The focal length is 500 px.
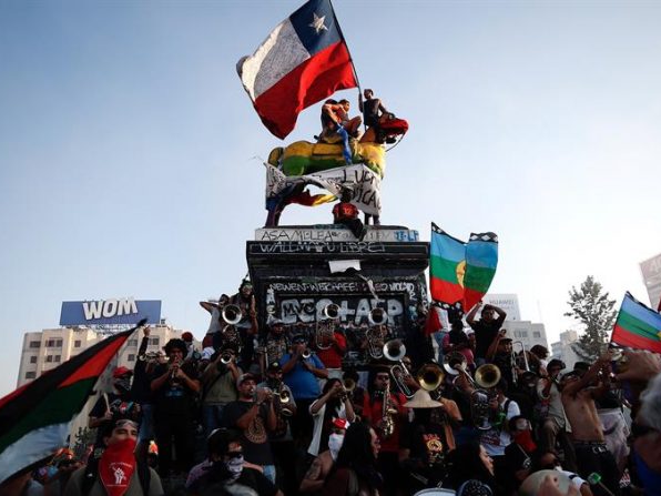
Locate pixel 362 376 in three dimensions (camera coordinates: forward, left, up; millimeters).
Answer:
(11000, -694, -2829)

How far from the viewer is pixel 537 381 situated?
26.7 feet

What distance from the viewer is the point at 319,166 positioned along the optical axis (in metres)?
15.0

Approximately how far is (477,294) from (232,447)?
840cm

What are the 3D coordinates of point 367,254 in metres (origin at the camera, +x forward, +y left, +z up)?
(13.36, -0.99, -0.18)

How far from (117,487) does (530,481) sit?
3.99 m

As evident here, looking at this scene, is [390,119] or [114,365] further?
[390,119]

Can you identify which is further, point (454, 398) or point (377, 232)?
point (377, 232)

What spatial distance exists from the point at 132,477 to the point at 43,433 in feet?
6.98

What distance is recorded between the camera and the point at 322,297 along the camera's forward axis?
41.9ft

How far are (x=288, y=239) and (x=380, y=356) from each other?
14.2 feet

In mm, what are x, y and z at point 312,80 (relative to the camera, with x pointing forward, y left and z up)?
(15299, 562, 5132)

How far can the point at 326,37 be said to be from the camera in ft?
49.8

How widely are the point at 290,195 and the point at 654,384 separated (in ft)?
44.2

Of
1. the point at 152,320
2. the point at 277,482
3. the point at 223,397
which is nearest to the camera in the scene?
the point at 277,482

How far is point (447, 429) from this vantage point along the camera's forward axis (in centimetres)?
696

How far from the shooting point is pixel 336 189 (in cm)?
1447

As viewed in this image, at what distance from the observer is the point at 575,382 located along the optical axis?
21.2 ft

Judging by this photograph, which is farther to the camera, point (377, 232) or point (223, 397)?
point (377, 232)

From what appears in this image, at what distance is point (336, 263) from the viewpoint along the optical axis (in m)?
13.2

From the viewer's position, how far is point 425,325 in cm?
1180

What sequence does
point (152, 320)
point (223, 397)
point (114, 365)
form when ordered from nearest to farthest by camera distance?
point (114, 365), point (223, 397), point (152, 320)

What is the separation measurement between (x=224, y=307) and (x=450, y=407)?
5.07 m
